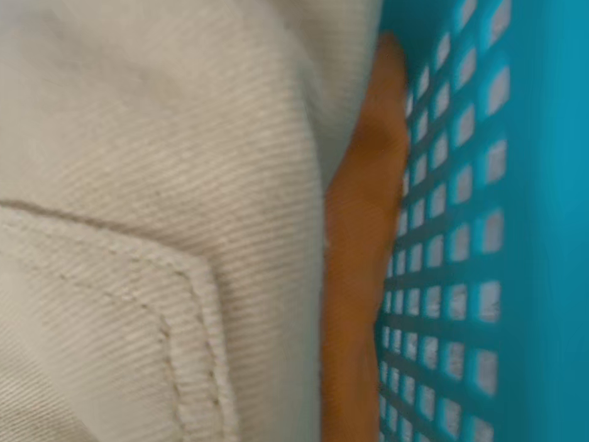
How far into the scene is point column 477, row 255, counting from the camera? Tell me briefly.
Maybe 7.6 cm.
How far into the scene is point column 231, row 83, counting from the camera? Tell me briefly.
Maybe 7.2 cm.
How far into the scene is point column 171, row 316, counting from the camera? Tell me briefly.
Maybe 7.1 cm.
